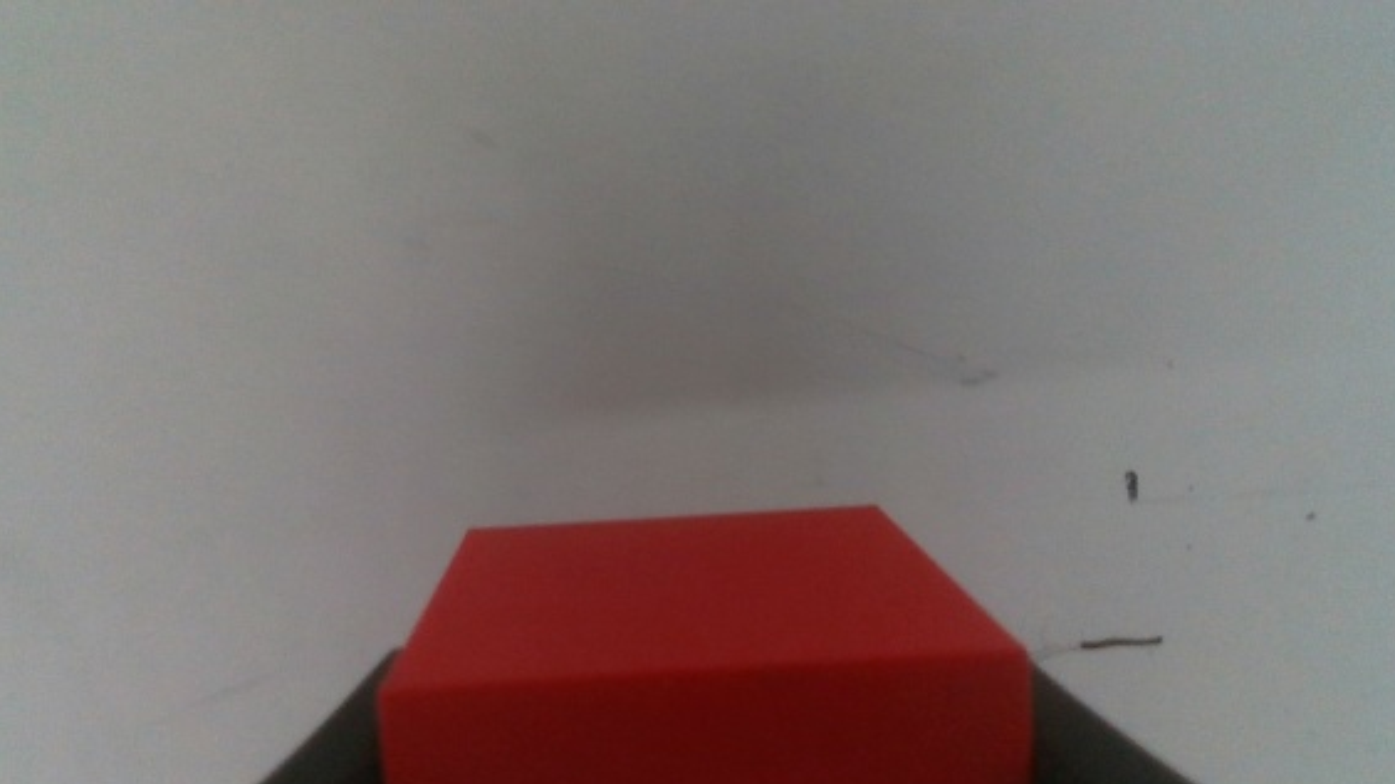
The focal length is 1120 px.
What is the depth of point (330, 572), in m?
0.180
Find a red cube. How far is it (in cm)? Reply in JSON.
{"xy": [706, 696], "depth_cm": 9.3}
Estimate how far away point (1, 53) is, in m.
0.164
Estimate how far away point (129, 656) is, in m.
0.178
